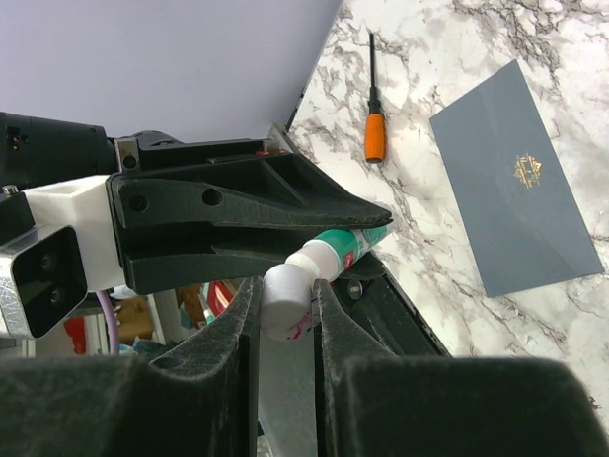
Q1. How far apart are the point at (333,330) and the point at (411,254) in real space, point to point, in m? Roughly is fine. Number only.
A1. 0.43

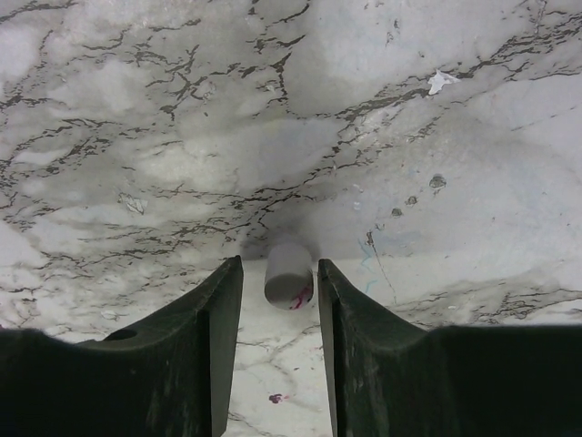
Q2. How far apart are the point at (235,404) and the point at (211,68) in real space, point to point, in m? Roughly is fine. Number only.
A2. 0.19

